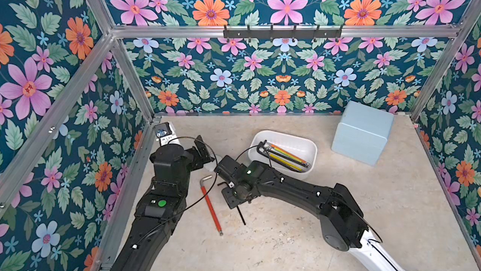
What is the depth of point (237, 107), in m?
1.239
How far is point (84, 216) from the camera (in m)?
0.859
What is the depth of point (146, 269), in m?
0.477
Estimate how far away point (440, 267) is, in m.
0.830
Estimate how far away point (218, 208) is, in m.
0.954
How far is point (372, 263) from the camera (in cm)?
62.6
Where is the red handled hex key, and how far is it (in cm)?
(203, 188), 99.4 cm
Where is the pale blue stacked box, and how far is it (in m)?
(364, 133), 0.949 m
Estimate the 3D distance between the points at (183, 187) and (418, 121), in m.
1.089
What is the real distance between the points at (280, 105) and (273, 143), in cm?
20.7
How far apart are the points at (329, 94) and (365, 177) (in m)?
0.381
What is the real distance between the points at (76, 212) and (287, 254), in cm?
64.4
